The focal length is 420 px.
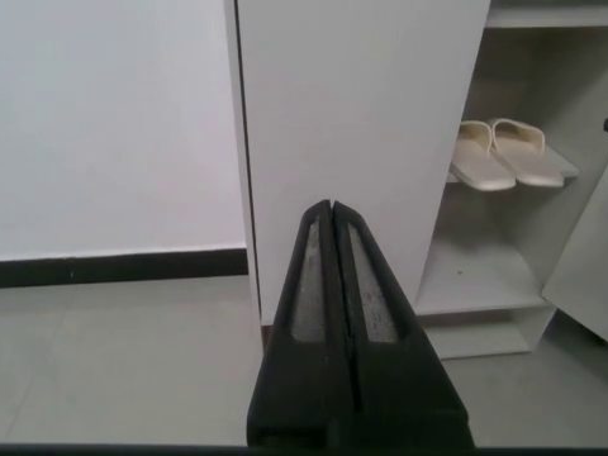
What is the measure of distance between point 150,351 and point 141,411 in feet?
0.26

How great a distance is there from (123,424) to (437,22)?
0.51m

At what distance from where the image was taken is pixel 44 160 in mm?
510

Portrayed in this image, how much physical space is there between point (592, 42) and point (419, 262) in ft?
0.91

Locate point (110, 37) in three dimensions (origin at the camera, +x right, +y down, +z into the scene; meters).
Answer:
(-0.212, -0.209, 0.448)

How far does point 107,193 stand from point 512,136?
51.0 cm

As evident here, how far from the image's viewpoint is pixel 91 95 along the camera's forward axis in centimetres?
47.6

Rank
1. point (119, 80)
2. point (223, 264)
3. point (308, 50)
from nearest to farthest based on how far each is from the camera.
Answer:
1. point (308, 50)
2. point (119, 80)
3. point (223, 264)

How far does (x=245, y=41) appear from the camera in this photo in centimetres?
28.0

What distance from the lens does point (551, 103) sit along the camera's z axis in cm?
47.5

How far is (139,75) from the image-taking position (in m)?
0.47

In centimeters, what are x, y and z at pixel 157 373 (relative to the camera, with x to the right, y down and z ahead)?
(-18.6, 18.4, 51.7)

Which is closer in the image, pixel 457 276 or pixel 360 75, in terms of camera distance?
pixel 360 75

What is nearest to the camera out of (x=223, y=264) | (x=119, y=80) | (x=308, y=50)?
(x=308, y=50)

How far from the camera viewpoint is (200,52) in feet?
1.52

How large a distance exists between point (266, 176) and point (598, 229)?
0.34 m

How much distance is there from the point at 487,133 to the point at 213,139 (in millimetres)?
321

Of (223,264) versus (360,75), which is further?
(223,264)

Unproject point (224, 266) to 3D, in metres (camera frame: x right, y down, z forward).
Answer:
(-0.120, 0.058, 0.620)

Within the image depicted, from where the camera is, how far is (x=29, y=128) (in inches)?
19.23

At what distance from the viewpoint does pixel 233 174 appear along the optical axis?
21.55 inches

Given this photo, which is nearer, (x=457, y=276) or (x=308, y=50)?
(x=308, y=50)

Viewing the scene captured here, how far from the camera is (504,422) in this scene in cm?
49.1
